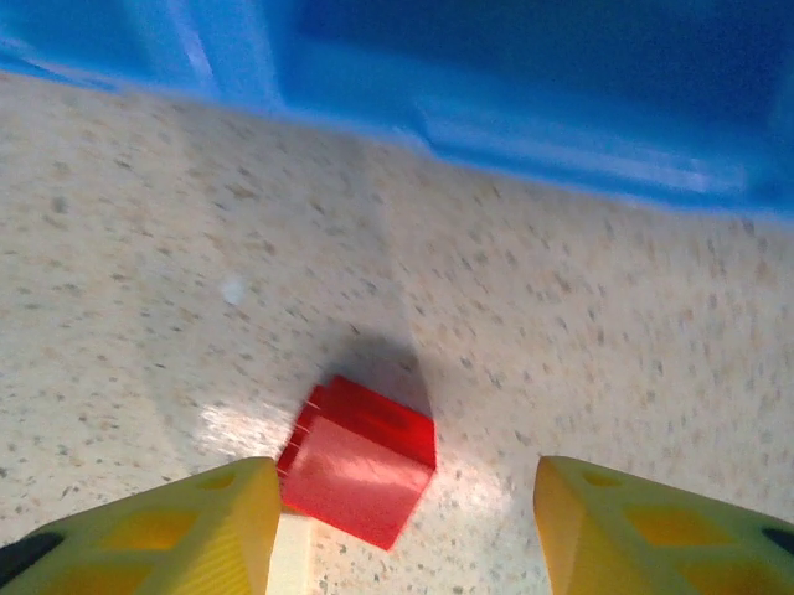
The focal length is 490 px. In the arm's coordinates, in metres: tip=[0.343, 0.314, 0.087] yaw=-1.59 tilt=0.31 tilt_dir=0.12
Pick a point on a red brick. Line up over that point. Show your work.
Red brick: at (360, 460)
Spot straight below the gripper: (413, 371)
Gap right in the picture ≈ -0.015 m
Gap up in the picture ≈ -0.016 m
Picture right, in the arm's axes = (cos(yaw), sin(yaw)) = (cos(-1.59), sin(-1.59)) = (-0.019, -1.000)
Picture up, in the arm's axes = (-sin(yaw), cos(yaw)) = (1.000, -0.019)
Move = gap right × picture right + gap up × picture up = -0.015 × (-0.019, -1.000) + (-0.016) × (1.000, -0.019) = (-0.016, 0.015) m
Target = tip + move = (0.343, 0.314) + (-0.016, 0.015) = (0.327, 0.329) m
Length of the move = √((-0.016)² + 0.015²) = 0.022 m
Lined up to begin with (within 0.02 m)? 0.022 ≥ 0.02, so no
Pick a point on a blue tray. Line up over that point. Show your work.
Blue tray: at (521, 136)
Spot straight below the gripper: (413, 371)
Gap right in the picture ≈ 0.024 m
Gap up in the picture ≈ 0.067 m
Picture right, in the arm's axes = (cos(yaw), sin(yaw)) = (cos(-1.59), sin(-1.59)) = (-0.019, -1.000)
Picture up, in the arm's axes = (-sin(yaw), cos(yaw)) = (1.000, -0.019)
Move = gap right × picture right + gap up × picture up = 0.024 × (-0.019, -1.000) + 0.067 × (1.000, -0.019) = (0.067, -0.025) m
Target = tip + move = (0.343, 0.314) + (0.067, -0.025) = (0.410, 0.289) m
Length of the move = √(0.067² + (-0.025)²) = 0.072 m
Lined up to begin with (within 0.02 m)? 0.072 ≥ 0.02, so no
